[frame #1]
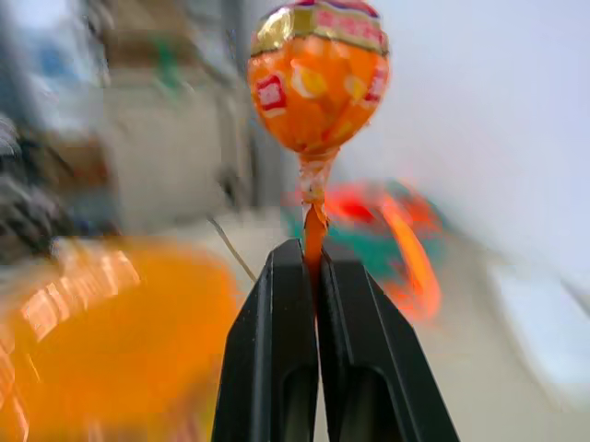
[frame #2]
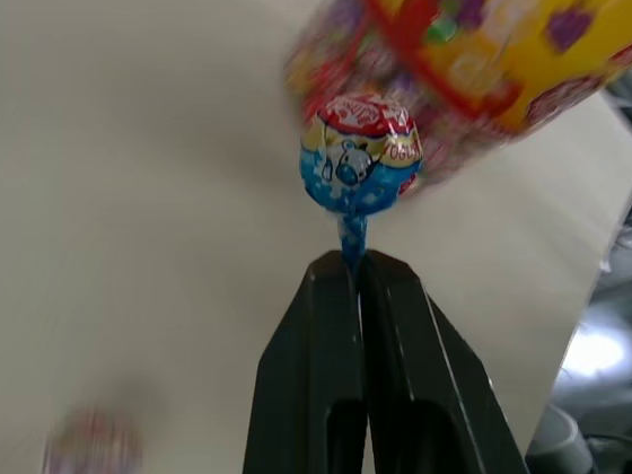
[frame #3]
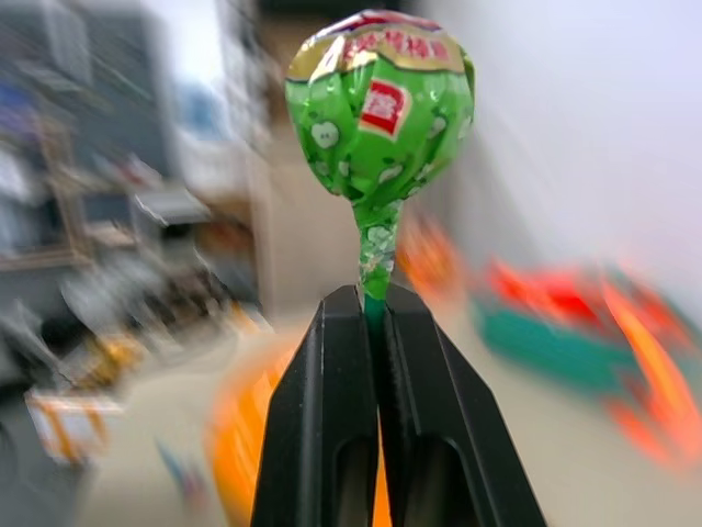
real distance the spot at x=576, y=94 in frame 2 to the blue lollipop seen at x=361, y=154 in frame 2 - 14.4 cm
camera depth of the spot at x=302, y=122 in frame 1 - 8.0 cm
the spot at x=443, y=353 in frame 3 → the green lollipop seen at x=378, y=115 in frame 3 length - 4.2 cm
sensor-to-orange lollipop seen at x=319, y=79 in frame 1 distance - 7.5 cm
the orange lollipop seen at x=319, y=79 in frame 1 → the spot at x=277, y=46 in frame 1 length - 1.3 cm
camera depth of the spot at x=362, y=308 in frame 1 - 6.6 cm
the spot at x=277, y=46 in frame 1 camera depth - 8.0 cm
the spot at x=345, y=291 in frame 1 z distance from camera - 7.0 cm
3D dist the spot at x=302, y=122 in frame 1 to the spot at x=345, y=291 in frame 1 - 3.8 cm
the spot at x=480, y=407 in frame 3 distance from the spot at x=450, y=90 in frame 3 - 5.6 cm
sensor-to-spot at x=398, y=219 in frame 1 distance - 47.5 cm
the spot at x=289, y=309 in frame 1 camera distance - 6.5 cm
